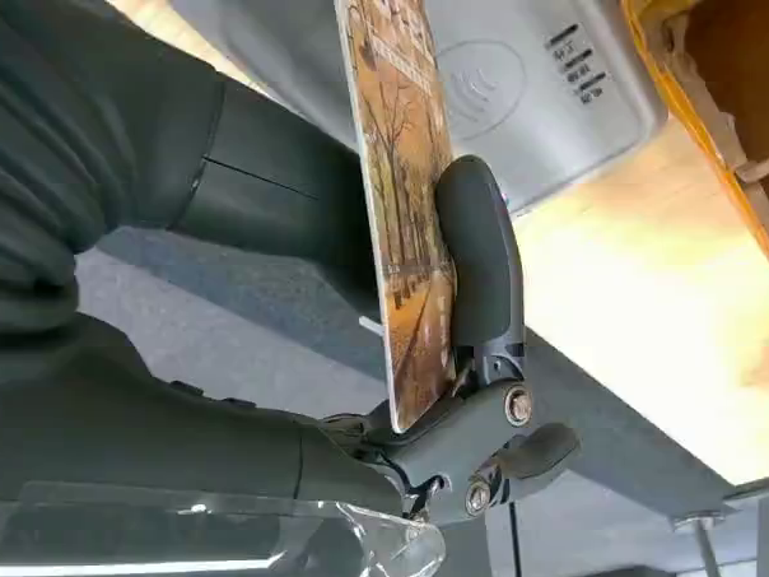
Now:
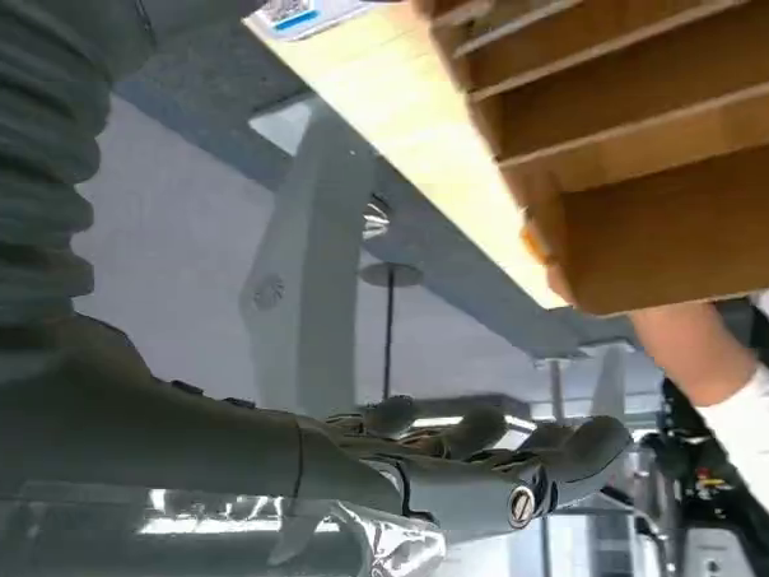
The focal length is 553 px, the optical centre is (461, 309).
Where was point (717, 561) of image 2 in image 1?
out of view
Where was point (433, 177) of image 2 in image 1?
[610, 362]
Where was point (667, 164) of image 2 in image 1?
out of view
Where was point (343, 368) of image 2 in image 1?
[478, 568]
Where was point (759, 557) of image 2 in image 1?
out of view
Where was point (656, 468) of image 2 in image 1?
out of view
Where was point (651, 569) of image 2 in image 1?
out of view
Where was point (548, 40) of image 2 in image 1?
out of view
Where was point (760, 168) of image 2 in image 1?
out of view
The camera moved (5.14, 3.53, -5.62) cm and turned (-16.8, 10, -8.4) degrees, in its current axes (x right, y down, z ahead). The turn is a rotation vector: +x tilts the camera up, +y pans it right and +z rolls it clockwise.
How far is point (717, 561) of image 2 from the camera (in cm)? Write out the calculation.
Match in image 1: out of view, so can't triangulate
Depth ≈ 162.3 cm
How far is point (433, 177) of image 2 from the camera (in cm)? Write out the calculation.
Match in image 1: (610, 362)
Lens distortion: small
Corrected for the turn = (610, 362) rotated by (16.8, -10, 8.4) degrees = (514, 213)
Parallax in x = 514 - 433 = 81 px
Pixels from centre = 514 - 461 = 53 px
Depth = (focal length × move right - pixels from centre × move ahead) / parallax = (553 × 5.14 - 53 × (-5.62)) / 81 = (2842.42 - (-297.86)) / 81 = 3140.28 / 81 = 38.8 cm
